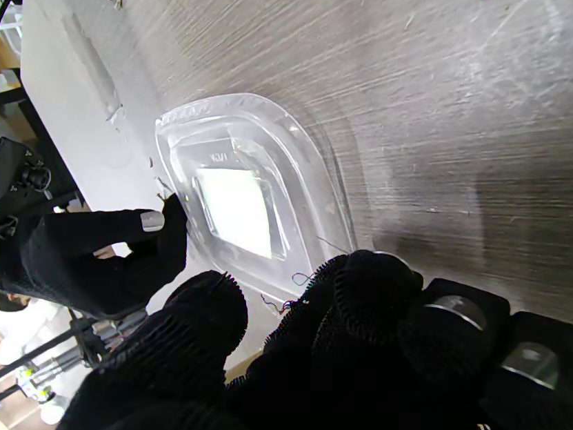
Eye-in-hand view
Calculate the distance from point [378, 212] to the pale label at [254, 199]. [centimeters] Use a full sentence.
The vector from point [378, 212] to the pale label at [254, 199] has a length of 9.0cm.
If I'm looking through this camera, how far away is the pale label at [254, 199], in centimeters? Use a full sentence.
The camera sees the pale label at [254, 199] at a depth of 21.5cm.
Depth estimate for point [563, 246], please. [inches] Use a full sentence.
Relative to the camera, point [563, 246] sits at a depth of 3.7in.
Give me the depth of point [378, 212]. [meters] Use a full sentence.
Point [378, 212] is at a depth of 0.142m.
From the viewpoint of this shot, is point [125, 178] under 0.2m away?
No
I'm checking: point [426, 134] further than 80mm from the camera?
Yes
